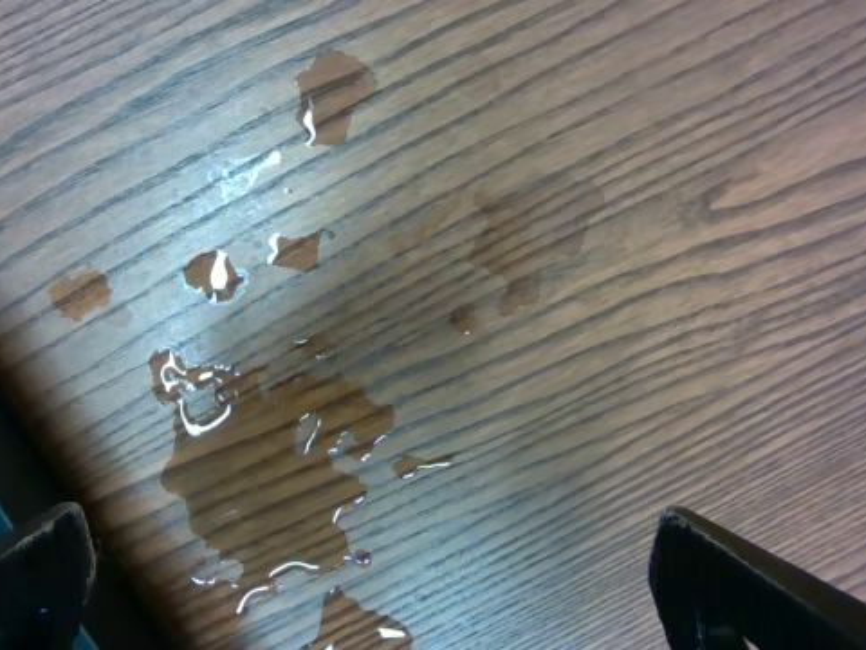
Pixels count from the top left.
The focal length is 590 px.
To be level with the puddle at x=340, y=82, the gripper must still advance 13 cm.
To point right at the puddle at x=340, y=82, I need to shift 1 cm to the left and 6 cm up.
